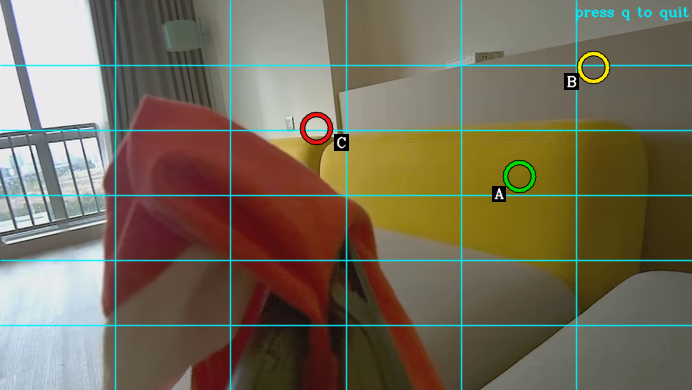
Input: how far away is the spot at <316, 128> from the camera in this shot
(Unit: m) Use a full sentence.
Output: In this image, the depth of the spot at <316, 128> is roughly 2.10 m.
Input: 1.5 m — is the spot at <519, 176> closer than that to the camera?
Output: yes
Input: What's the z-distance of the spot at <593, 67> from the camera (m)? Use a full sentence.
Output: The distance from the camera to the spot at <593, 67> is 1.02 m.
